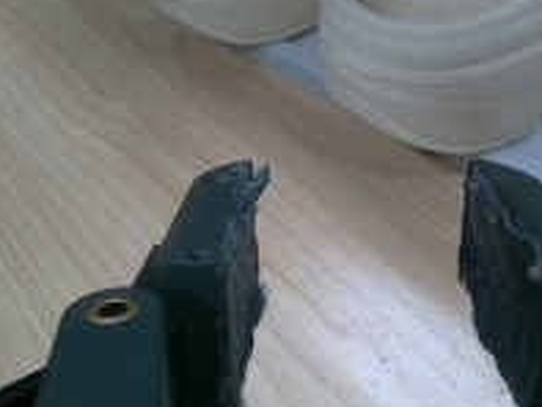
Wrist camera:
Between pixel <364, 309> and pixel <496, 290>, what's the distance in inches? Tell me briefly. Close to 4 inches.
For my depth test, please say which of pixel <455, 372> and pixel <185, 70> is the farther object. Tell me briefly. pixel <185, 70>
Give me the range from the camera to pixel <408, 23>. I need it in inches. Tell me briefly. Around 7 inches.
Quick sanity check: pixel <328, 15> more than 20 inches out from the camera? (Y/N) N.
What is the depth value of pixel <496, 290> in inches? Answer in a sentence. I'd say 3 inches.
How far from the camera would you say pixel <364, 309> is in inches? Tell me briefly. Roughly 8 inches from the viewpoint.
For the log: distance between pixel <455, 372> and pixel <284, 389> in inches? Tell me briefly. About 2 inches.
